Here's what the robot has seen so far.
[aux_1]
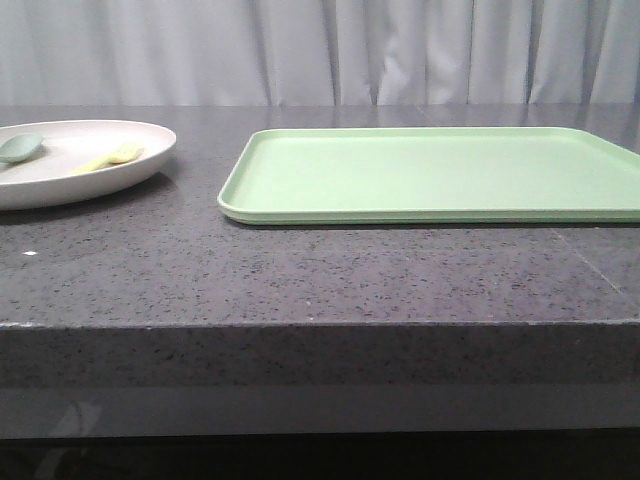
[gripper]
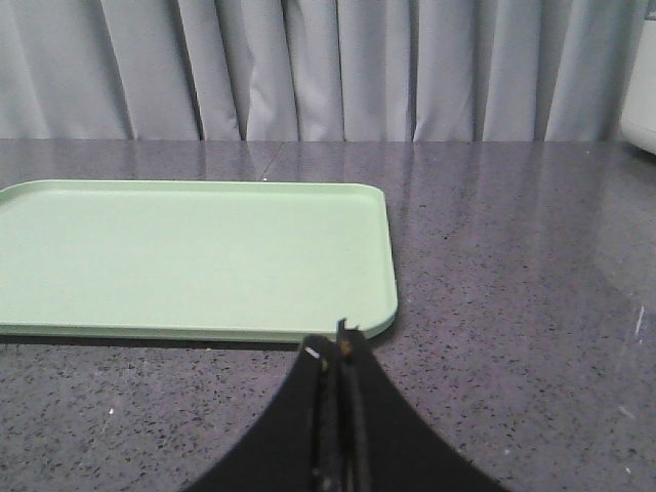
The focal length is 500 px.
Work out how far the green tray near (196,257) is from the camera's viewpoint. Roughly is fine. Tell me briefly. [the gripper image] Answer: It's 38 cm away.
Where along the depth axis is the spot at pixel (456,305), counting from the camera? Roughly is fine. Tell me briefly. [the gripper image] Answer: Roughly 32 cm from the viewpoint.
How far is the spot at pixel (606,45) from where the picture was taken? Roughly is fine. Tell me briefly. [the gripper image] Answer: It's 68 cm away.
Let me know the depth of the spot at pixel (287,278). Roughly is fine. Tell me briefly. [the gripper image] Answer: 35 cm, roughly.
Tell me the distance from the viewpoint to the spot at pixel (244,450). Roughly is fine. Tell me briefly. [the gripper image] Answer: Close to 7 cm.
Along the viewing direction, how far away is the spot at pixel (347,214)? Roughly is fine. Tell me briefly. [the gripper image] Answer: The camera is 47 cm from the spot at pixel (347,214).
